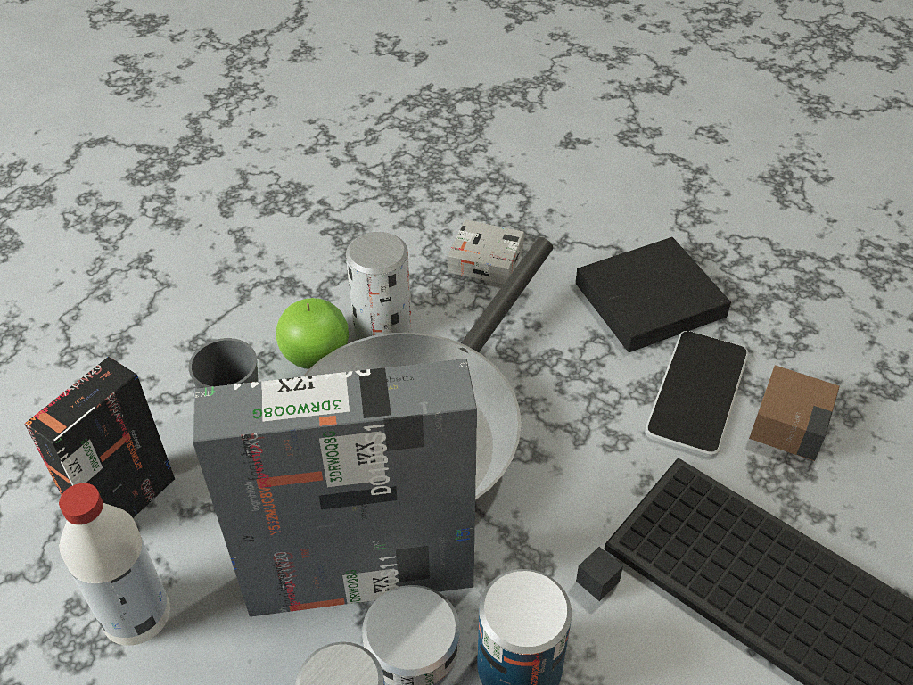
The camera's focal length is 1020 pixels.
Comparing how far the block at (599, 573) and the phone at (697, 393) are from the camera, the farther is the phone.
Measured from the camera, the farther of the keyboard at (767, 583) and the can at (522, 630) is the keyboard.
The distance of the phone at (697, 393) from the keyboard at (767, 583) is about 9 inches.
The real-world distance between the block at (599, 573) and the can at (522, 630) is approximately 6 inches.
Compared with the point at (186, 495), the point at (764, 37) is farther from the lens by 22 inches.
A straight line from the point at (444, 479) to the point at (863, 677) would be 16 inches long.
